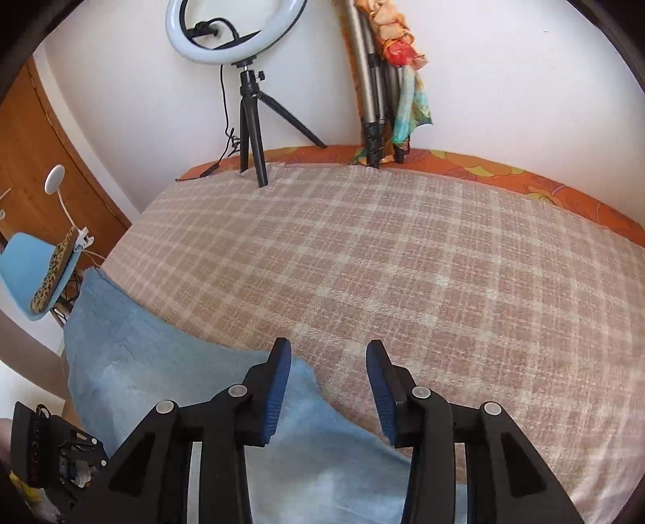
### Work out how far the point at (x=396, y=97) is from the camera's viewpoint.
240 mm

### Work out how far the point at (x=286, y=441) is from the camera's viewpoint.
133 mm

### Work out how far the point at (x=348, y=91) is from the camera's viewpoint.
300 mm

